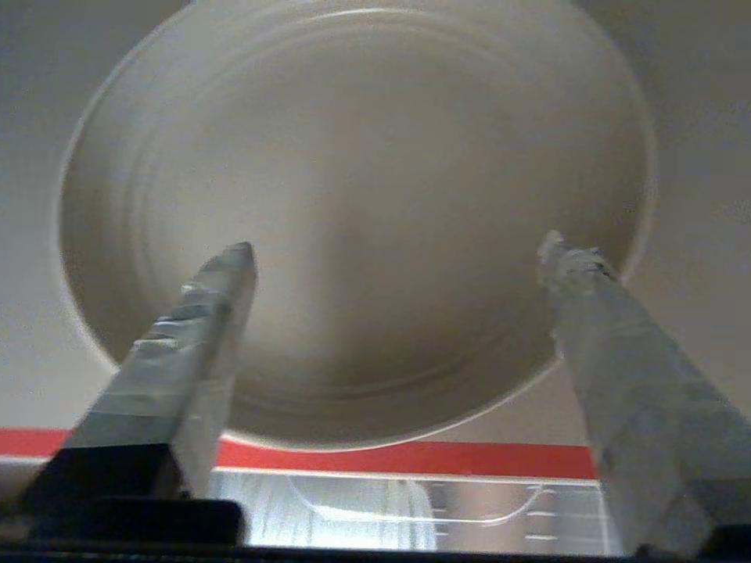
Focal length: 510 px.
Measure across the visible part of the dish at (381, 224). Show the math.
Physical size ≈ 19.4 cm
Edges: (59, 224), (648, 224)
Size in the image = 648 - 59 = 589 px
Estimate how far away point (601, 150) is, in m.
0.176
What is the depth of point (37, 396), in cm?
18.4
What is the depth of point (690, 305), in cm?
16.4
